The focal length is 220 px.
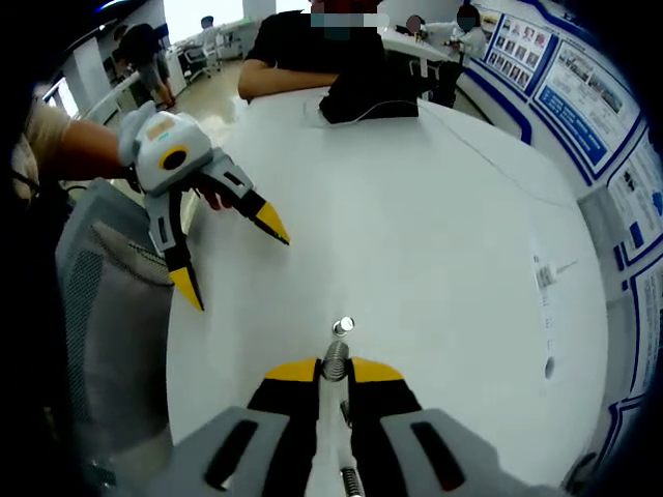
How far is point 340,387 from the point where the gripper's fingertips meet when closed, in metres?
0.106

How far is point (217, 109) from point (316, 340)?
7.752 ft

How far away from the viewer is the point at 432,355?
217 mm

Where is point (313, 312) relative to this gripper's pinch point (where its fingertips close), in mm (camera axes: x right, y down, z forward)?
(-27, -1, 105)

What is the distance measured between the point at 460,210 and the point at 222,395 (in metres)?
0.416

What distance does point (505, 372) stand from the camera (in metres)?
0.206

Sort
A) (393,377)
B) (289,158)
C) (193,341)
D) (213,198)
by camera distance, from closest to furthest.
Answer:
(393,377) < (193,341) < (213,198) < (289,158)

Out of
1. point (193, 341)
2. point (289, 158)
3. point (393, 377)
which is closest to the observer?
point (393, 377)

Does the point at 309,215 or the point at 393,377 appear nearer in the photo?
the point at 393,377

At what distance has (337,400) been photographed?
0.193 metres

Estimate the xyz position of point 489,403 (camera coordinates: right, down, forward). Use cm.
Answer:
(21.1, 20.2, 18.9)

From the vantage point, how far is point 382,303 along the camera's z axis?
239 millimetres

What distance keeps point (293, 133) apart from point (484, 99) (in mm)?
3120

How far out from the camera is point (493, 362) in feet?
0.698

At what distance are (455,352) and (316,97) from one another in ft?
1.837

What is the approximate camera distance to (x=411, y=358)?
215 millimetres

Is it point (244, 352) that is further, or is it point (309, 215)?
point (309, 215)

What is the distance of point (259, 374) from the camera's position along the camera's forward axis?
198 millimetres

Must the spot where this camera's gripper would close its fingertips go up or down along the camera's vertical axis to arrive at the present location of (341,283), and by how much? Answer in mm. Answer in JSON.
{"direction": "up", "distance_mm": 31}

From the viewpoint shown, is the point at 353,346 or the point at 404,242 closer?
the point at 353,346

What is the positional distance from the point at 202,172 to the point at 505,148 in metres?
0.705

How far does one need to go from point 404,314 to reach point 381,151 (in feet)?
0.882

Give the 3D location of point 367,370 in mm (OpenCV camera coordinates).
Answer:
(15, 52, 88)

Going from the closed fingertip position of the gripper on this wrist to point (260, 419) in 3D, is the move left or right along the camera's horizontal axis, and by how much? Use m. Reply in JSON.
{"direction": "left", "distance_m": 0.026}

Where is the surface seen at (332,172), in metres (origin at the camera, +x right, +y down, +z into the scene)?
(-0.004, -0.125, 0.312)

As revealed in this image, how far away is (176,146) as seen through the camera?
0.138 meters

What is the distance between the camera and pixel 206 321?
0.214 meters
